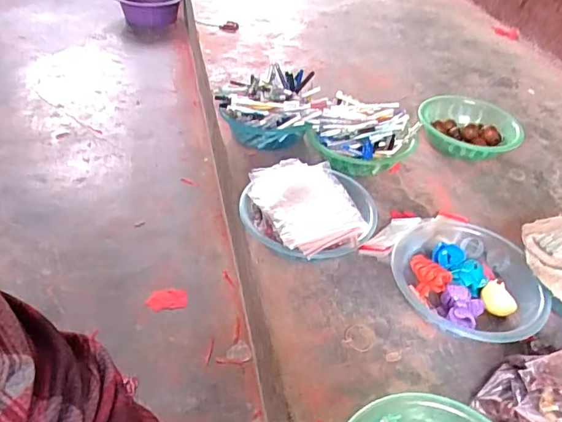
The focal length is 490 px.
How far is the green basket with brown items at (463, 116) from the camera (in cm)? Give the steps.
Opposite edges: (417, 116), (524, 139)
True size ≈ 25.8 cm
Size in pixels = √((524 − 417)² + (139 − 116)²) = 109 px
Depth = focal length × true size ÷ size in pixels = 490 × 25.8 ÷ 109 = 116.0 cm
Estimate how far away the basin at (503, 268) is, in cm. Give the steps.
Opposite edges: (391, 253), (551, 310)
True size ≈ 27.8 cm
Size in pixels = √((551 − 391)² + (310 − 253)²) = 170 px
Depth = focal length × true size ÷ size in pixels = 490 × 27.8 ÷ 170 = 80.1 cm
